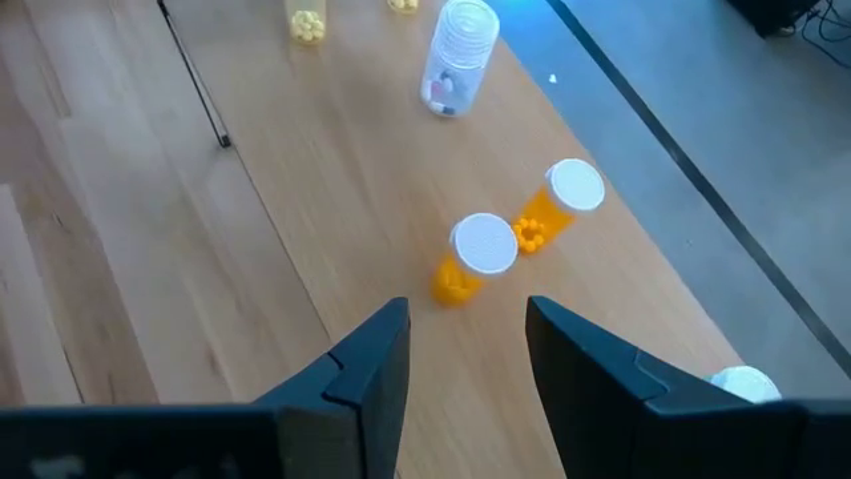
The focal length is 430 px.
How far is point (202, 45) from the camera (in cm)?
25.3
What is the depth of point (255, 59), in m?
0.258
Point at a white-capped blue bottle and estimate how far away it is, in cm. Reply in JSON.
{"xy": [466, 37], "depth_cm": 22.3}
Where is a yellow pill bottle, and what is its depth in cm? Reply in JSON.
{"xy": [480, 257], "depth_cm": 16.9}
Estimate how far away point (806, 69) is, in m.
2.046
